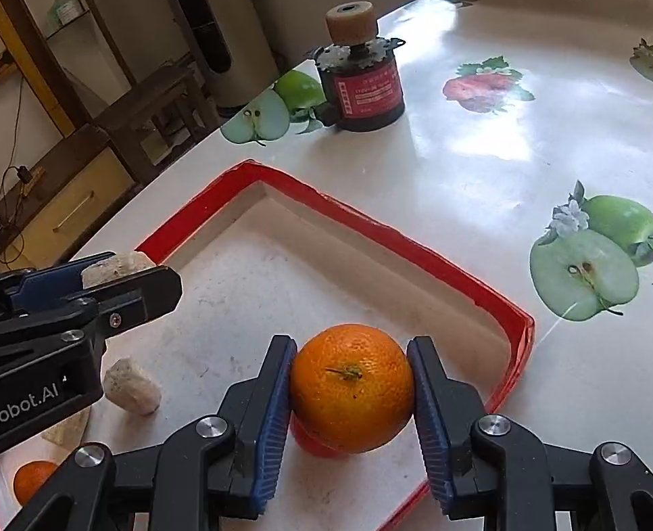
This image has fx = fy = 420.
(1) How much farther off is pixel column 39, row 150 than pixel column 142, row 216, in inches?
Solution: 51.8 in
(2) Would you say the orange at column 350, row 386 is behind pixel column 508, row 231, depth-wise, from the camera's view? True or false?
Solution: false
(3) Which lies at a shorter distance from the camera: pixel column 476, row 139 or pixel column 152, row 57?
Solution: pixel column 476, row 139
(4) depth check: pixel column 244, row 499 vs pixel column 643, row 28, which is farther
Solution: pixel column 643, row 28
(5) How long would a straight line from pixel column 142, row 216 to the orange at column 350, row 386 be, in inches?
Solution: 9.4 in
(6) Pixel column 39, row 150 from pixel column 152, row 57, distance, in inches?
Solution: 28.5 in
